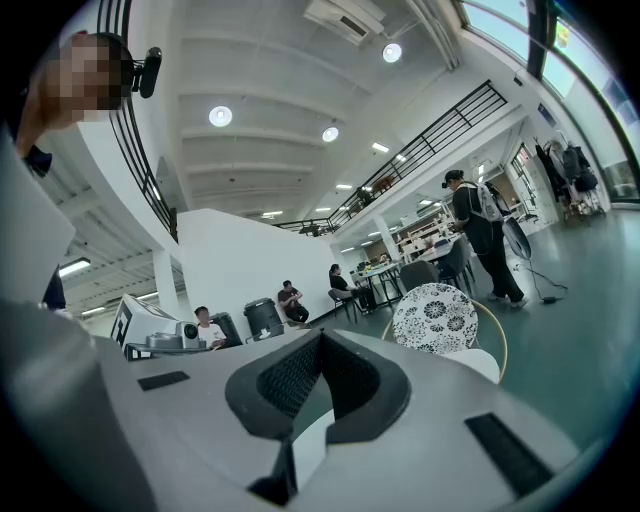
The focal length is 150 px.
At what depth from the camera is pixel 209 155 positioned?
333.4 cm

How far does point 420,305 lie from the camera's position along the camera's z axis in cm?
64.0

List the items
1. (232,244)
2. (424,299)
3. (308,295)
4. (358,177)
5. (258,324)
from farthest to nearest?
(358,177), (308,295), (232,244), (258,324), (424,299)

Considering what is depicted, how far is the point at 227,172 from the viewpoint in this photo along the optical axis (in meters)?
4.12

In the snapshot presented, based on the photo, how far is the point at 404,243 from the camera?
418.7 centimetres

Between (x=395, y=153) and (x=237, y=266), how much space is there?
544.5 centimetres

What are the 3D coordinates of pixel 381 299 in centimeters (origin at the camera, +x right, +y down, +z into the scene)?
(130.9, 95.8, 310.8)

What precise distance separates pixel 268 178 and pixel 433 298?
19.658 ft

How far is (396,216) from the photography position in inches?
195.74

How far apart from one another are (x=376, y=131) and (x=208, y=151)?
16.289 ft

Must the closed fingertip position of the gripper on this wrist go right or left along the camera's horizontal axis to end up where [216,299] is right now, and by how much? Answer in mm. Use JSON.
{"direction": "left", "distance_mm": 1971}

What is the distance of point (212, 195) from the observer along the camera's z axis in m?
4.59

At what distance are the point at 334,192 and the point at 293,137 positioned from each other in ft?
8.81

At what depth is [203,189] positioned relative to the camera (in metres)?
4.20

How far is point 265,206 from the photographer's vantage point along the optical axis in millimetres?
6372

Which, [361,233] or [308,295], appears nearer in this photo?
[308,295]

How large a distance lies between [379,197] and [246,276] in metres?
4.26

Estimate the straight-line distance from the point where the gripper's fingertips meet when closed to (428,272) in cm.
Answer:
169.8

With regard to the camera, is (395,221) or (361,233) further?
(361,233)

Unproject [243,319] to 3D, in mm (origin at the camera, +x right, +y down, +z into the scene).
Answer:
(-1483, 1222, 2589)

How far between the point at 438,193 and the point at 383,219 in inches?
86.18

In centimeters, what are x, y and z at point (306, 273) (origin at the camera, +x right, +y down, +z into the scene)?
(-38.4, 46.8, 391.0)

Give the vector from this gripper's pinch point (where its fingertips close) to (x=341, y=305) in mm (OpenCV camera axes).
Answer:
(565, 1329, 3948)

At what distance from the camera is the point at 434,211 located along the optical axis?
11.481ft

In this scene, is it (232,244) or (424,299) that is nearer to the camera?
(424,299)

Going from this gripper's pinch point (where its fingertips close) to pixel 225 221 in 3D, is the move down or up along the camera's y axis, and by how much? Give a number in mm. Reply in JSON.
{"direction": "up", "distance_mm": 863}

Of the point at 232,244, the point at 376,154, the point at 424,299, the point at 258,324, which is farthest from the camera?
the point at 376,154
